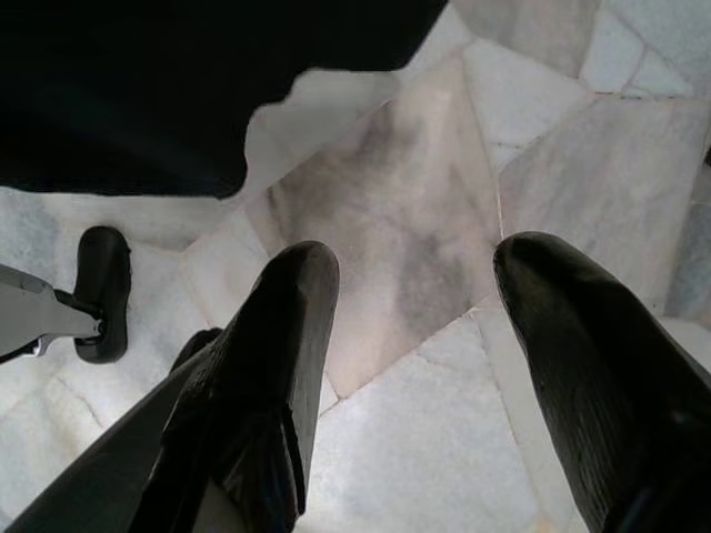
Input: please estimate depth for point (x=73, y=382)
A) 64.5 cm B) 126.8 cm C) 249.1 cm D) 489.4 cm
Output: A
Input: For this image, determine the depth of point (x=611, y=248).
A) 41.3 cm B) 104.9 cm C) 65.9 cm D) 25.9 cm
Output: C
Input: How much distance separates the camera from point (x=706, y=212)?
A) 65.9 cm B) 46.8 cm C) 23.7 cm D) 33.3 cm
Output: A
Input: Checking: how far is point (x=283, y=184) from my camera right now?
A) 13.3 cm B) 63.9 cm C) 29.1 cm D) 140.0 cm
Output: B
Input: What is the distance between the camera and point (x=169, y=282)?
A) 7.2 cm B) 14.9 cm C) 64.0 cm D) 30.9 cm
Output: C
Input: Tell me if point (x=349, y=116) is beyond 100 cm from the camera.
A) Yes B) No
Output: B
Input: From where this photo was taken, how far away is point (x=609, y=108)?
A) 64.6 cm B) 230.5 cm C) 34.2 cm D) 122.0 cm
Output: A
